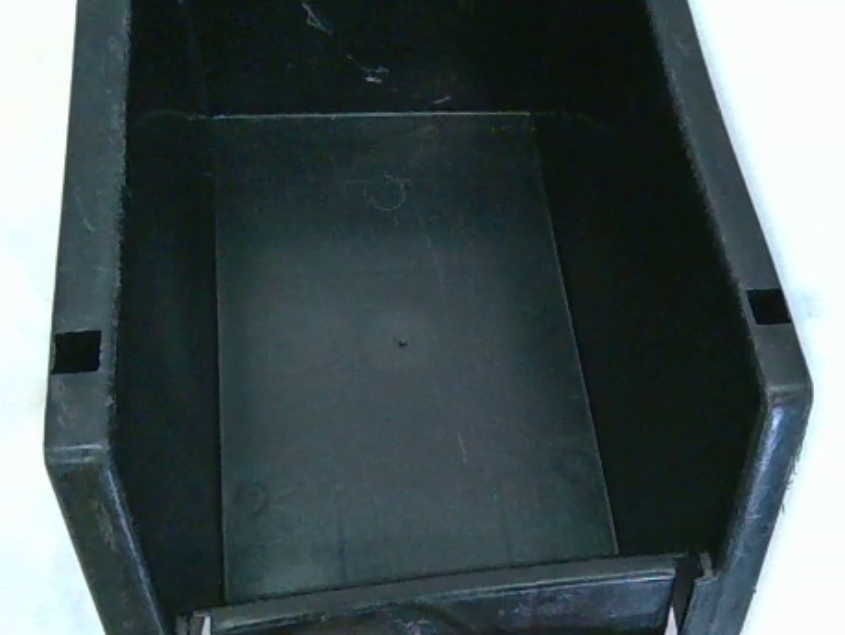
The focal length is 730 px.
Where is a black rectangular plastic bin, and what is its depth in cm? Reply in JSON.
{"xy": [428, 371], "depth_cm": 19.6}
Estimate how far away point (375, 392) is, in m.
0.192
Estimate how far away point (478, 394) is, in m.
0.196
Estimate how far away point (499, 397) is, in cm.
19.6
